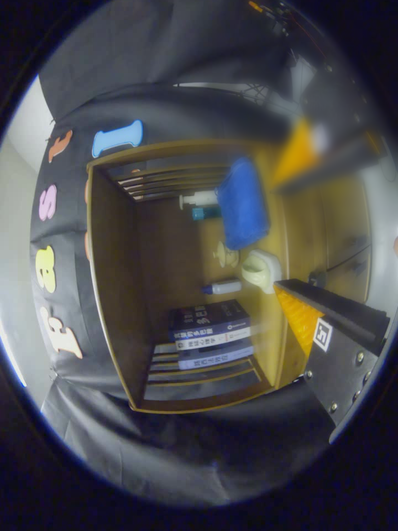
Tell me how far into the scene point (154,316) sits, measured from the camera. 64.7 cm from the camera.
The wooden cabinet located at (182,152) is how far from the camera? 27.0 cm.
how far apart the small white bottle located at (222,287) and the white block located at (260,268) Approximately 23.8 cm.
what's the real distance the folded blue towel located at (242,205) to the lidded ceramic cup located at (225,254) 20.6 cm or so.
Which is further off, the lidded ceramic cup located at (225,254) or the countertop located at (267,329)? I'd go with the lidded ceramic cup.
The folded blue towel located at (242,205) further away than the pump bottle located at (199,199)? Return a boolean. false
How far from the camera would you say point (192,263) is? It's about 63.5 cm away.
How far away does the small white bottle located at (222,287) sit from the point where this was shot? About 54.6 cm from the camera.
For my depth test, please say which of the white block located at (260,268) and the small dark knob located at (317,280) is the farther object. Probably the white block.
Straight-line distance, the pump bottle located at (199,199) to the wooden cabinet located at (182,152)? Straight line: 24.8 cm.
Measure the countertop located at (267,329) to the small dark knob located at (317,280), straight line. Just about 18.5 cm.
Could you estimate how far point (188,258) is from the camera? I'd estimate 63.2 cm.
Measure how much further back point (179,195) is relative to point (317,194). Estimated 30.0 cm.
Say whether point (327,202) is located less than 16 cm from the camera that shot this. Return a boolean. false
